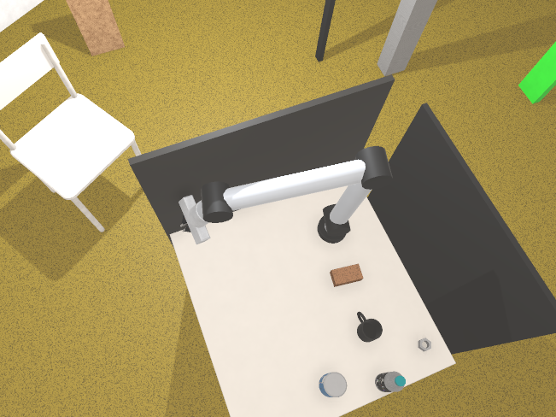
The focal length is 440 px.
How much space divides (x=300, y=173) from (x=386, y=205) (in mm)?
995

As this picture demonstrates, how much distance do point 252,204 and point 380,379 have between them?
0.717 m

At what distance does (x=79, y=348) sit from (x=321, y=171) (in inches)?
63.12

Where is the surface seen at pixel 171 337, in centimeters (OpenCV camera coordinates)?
(-52.7, 63.9, 214.4)

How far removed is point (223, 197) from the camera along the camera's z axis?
1.224 meters

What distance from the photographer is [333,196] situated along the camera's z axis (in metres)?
1.750

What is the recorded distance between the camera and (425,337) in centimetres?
153.3

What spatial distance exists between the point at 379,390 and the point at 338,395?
0.619 ft

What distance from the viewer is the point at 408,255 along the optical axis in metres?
2.072

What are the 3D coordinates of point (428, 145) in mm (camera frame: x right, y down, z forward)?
(548, -229, 1615)

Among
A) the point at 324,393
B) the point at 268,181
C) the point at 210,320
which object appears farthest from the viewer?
the point at 210,320

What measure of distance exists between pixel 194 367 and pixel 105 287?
2.023 feet

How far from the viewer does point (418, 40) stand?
2.639 m

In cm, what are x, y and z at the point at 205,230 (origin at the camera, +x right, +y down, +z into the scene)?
(-22.9, 6.9, 137.1)

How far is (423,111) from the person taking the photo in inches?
61.88

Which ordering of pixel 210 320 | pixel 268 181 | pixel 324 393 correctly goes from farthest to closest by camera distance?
pixel 210 320, pixel 324 393, pixel 268 181

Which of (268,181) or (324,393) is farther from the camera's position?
(324,393)

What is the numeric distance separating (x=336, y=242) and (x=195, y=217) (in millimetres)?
597

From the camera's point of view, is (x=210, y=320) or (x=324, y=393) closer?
(x=324, y=393)

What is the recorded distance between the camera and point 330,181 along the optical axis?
121.8 cm

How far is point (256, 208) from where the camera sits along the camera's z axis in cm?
171.1

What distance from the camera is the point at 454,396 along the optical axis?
2.117 m
